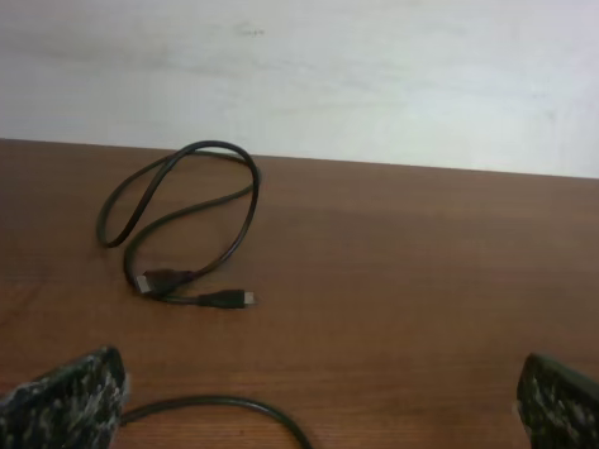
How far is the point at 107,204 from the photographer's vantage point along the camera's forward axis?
0.47m

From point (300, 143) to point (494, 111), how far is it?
0.29 m

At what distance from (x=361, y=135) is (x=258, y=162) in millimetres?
156

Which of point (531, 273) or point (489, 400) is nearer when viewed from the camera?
point (489, 400)

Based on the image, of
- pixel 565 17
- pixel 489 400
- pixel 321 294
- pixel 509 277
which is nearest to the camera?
pixel 489 400

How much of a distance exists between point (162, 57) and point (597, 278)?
0.58 metres

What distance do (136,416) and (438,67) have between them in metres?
0.53

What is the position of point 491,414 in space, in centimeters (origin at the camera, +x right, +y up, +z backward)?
(13.4, -13.2, -27.4)

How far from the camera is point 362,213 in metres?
0.50

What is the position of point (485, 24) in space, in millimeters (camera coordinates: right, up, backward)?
(247, 265, -525)

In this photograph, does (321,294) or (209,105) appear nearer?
(321,294)

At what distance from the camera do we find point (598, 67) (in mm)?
550

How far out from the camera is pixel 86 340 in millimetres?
313

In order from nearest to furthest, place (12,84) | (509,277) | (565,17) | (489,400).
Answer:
(489,400) → (509,277) → (565,17) → (12,84)

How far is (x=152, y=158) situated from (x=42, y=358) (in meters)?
0.34

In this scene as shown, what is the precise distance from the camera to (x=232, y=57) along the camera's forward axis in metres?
0.55

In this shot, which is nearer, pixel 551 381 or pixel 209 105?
pixel 551 381

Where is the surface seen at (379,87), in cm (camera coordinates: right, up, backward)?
(11.2, 19.1, -56.9)

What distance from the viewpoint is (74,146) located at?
604 millimetres

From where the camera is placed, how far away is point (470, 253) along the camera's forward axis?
0.44 meters

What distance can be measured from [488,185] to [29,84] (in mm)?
648

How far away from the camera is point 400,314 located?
1.156 ft

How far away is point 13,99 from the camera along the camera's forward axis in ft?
1.90
